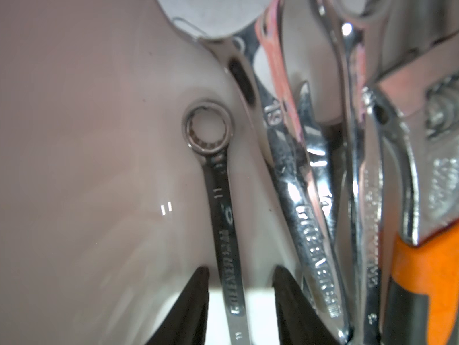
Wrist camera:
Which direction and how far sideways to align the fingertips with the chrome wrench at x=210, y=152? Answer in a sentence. Measured left/right from the fingertips, the chrome wrench at x=210, y=152 sits 1.2 cm left.
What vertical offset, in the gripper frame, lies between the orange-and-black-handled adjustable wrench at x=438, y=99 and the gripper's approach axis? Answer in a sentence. In the tool frame, the up-or-down offset from the tool line to the orange-and-black-handled adjustable wrench at x=438, y=99 is 8.0 cm up.
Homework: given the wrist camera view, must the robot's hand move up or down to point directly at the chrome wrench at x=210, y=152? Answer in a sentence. In my own camera frame, to point at the chrome wrench at x=210, y=152 I have to go up.
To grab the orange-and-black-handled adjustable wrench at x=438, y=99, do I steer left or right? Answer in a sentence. The orange-and-black-handled adjustable wrench at x=438, y=99 is positioned to the gripper's right.
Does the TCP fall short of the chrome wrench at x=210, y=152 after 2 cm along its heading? No
